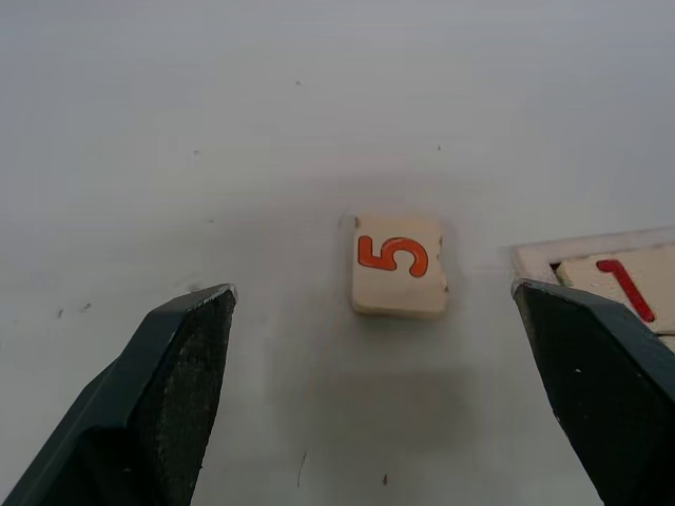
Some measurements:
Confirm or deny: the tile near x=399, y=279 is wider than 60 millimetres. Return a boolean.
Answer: False
